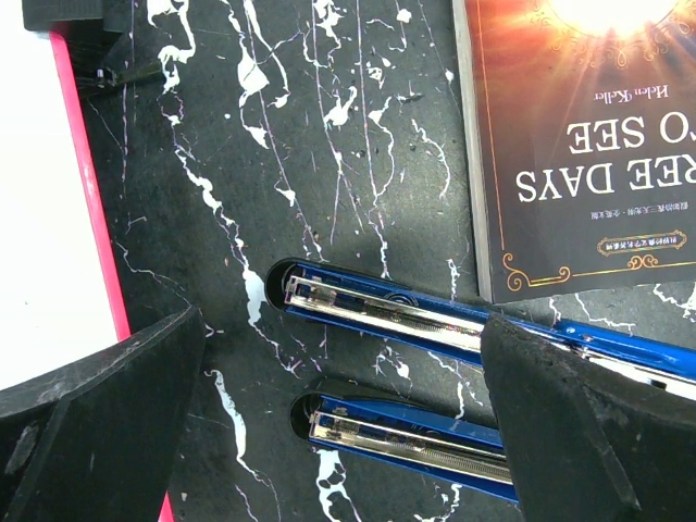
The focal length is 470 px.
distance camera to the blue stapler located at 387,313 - 21.0 centimetres
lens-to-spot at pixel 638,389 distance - 8.7 centimetres
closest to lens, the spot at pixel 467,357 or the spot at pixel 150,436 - the spot at pixel 150,436
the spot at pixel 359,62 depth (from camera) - 22.9 centimetres
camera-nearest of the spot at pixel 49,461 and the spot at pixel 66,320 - the spot at pixel 49,461
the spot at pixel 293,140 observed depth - 23.5 centimetres
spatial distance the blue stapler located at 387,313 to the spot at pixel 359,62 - 12.2 centimetres
